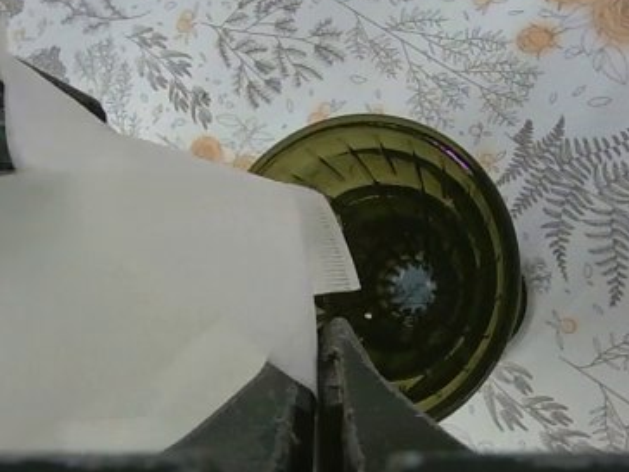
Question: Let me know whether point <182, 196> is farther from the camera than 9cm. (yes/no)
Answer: yes

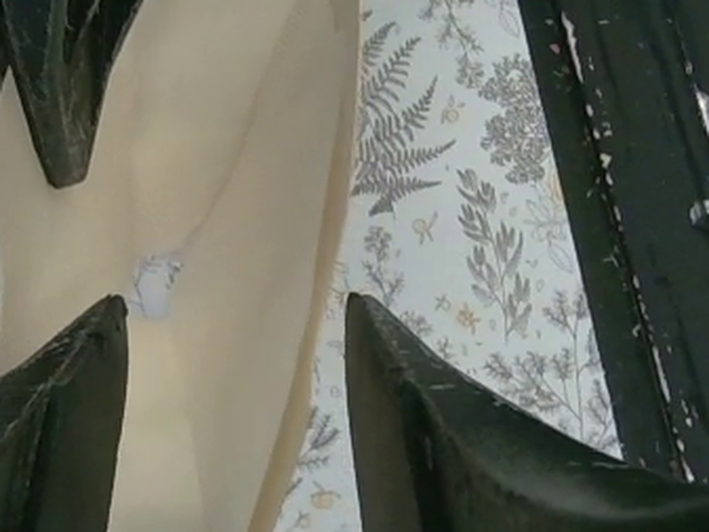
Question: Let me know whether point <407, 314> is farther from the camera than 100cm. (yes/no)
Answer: no

